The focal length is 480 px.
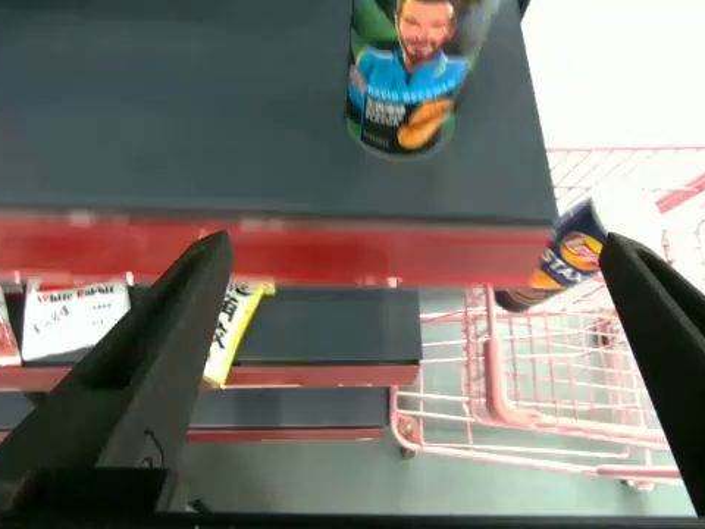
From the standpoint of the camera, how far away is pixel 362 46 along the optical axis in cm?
21.8

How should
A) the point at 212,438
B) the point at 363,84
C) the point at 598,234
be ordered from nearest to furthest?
the point at 363,84 < the point at 598,234 < the point at 212,438

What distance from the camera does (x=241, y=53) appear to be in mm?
307

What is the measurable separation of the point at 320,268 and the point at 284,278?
2.3 cm

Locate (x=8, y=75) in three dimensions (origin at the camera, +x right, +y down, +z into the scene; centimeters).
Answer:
(-19.9, -11.0, 28.9)

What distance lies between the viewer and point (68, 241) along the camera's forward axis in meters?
0.26

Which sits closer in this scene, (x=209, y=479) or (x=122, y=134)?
(x=122, y=134)

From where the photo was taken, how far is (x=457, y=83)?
0.23 metres

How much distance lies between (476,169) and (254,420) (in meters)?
0.84

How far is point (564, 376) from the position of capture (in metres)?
1.17

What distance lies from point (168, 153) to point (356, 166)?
10.4 centimetres

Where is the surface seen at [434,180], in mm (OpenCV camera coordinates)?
(47, -48, 273)

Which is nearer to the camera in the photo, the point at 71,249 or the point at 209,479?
the point at 71,249

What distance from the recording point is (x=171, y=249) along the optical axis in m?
0.27

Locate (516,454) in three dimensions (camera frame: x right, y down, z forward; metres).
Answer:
(0.375, 0.436, 1.081)

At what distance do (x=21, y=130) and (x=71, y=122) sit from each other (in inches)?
1.00

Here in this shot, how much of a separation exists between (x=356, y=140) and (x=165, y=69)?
0.12 meters

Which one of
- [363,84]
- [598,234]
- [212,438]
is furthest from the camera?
[212,438]

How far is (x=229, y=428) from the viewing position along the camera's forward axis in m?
0.98

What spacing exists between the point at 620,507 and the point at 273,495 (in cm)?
78.8

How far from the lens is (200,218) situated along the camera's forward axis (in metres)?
0.26

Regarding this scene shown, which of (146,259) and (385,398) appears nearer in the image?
(146,259)

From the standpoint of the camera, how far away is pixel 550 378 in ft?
3.84
